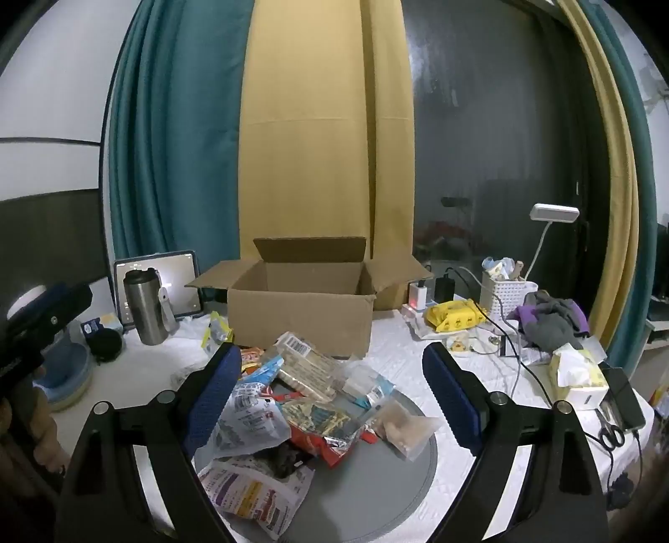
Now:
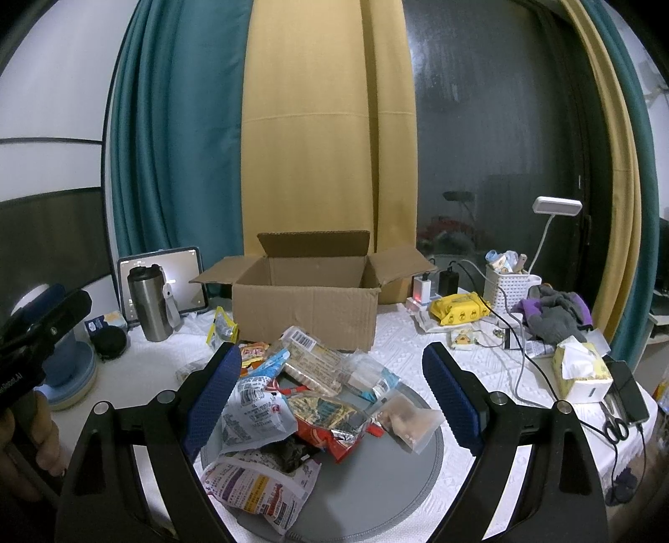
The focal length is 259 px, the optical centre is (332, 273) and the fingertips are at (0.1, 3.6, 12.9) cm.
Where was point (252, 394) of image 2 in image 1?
[246, 400]
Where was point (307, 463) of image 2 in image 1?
[301, 469]
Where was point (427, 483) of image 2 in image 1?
[421, 491]
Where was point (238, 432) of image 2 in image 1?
[231, 437]
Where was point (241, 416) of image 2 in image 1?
[235, 422]
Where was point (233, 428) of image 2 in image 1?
[226, 433]
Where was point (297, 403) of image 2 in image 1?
[290, 409]
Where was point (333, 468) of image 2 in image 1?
[326, 474]
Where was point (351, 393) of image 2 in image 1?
[345, 400]
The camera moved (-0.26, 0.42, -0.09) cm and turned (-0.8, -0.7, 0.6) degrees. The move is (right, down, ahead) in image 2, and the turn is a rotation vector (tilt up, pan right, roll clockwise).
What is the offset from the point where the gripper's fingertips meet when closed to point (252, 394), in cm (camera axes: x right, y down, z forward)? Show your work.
Match in image 1: (246, 400)
Lens distortion: too large to triangulate
Depth by eye ~ 21.7 cm
Right of the camera ~ -7.5 cm
Down from the camera ~ 11.5 cm
Offset = (right, down, depth) - fingertips = (-7.5, 11.5, 21.7) - (0.1, 3.6, 12.9) = (-7.6, 7.9, 8.8) cm
Between the fingers? no
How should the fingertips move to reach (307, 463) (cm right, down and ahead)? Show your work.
Match in image 1: (301, 469)
Lens distortion: too large to triangulate
Depth by eye ~ 21.9 cm
Right of the camera ~ -2.6 cm
Down from the camera ~ 20.2 cm
Offset = (right, down, depth) - fingertips = (-2.6, 20.2, 21.9) - (0.1, 3.6, 12.9) = (-2.7, 16.6, 9.0) cm
Between the fingers? no
